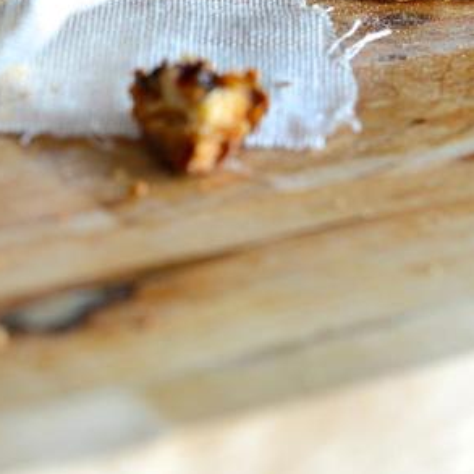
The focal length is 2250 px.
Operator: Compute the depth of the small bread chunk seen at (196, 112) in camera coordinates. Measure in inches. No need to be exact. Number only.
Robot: 18
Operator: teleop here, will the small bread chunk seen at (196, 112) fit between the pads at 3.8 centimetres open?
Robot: yes
